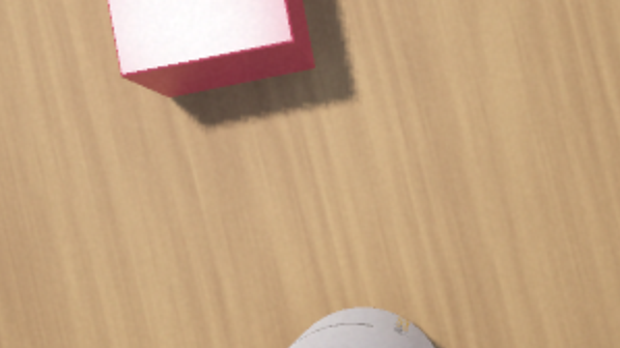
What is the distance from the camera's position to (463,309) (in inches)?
12.15

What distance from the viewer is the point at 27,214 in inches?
13.31

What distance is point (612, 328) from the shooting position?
29.9 centimetres

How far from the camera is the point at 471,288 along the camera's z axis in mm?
308

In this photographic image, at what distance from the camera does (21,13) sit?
0.342m

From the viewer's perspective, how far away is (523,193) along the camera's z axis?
0.307 meters

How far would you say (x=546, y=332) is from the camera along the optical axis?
30.3 centimetres

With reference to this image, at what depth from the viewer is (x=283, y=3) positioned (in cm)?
27.3
